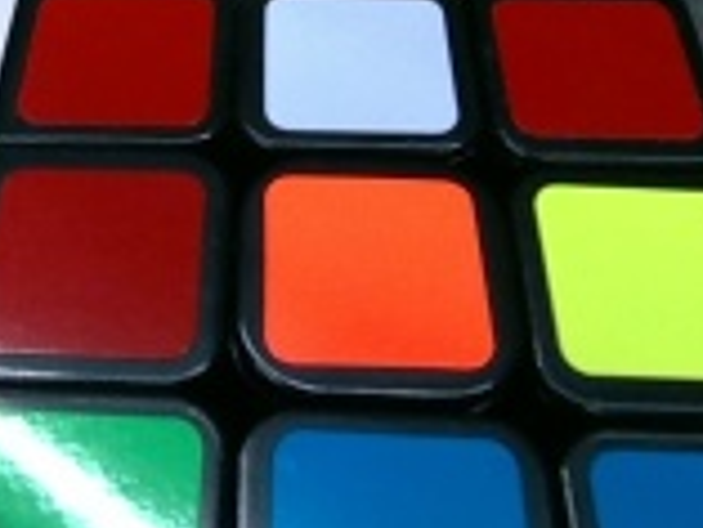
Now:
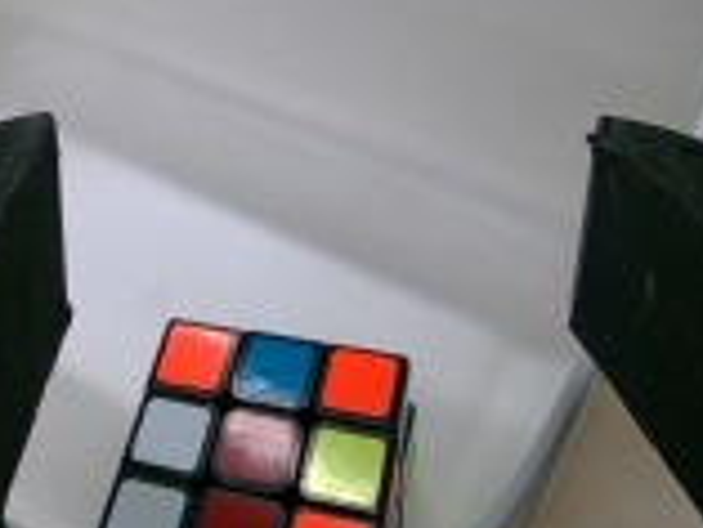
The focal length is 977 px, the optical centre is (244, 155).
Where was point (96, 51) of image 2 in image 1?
hidden
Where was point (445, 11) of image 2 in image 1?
hidden
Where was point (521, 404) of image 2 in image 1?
out of view
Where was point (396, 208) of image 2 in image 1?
out of view
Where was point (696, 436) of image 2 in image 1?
on the gripper
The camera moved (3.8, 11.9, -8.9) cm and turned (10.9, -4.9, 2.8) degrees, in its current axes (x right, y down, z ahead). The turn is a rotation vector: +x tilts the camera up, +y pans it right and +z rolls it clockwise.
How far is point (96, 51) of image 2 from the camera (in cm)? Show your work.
Match in image 1: hidden, so can't triangulate
Estimated depth ≈ 35.8 cm
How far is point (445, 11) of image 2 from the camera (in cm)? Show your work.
Match in image 1: hidden, so can't triangulate
Estimated depth ≈ 26.4 cm
